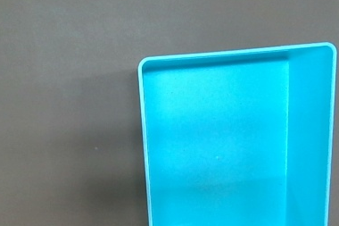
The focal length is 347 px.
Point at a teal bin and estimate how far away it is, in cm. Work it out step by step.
Position in the image: (305, 151)
Edges: (146, 173), (330, 160)
Size in pixels = √((330 - 146)² + (173 - 160)²) = 184 px
True size ≈ 25.6 cm
Distance = focal length · true size / size in pixels = 347 · 25.6 / 184 = 48.3 cm
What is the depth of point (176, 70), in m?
0.517
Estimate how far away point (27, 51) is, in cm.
51.6
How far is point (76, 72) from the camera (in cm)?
52.1
